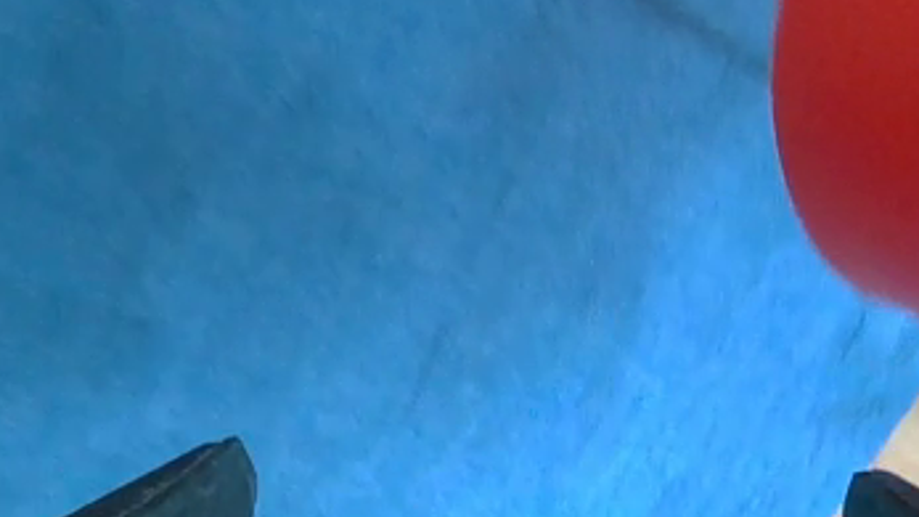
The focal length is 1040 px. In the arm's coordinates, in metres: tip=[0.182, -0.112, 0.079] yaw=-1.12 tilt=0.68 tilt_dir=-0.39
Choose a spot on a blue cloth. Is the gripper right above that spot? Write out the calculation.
Blue cloth: pixel (308, 112)
Where the gripper would land: (383, 332)
Error right in the picture ≈ -0.014 m
Error up in the picture ≈ 0.043 m
Picture right, in the arm's axes = (cos(yaw), sin(yaw)) = (cos(-1.12), sin(-1.12)) = (0.436, -0.900)
Picture up, in the arm's axes = (-sin(yaw), cos(yaw)) = (0.900, 0.436)
Move = error right × picture right + error up × picture up = -0.014 × (0.436, -0.900) + 0.043 × (0.900, 0.436) = (0.033, 0.031) m
Goal = tip + move = (0.182, -0.112) + (0.033, 0.031) = (0.215, -0.081) m
Distance to move = √(0.033² + 0.031²) = 0.045 m
Lined up (within 0.02 m)? 0.045 ≥ 0.02, so no
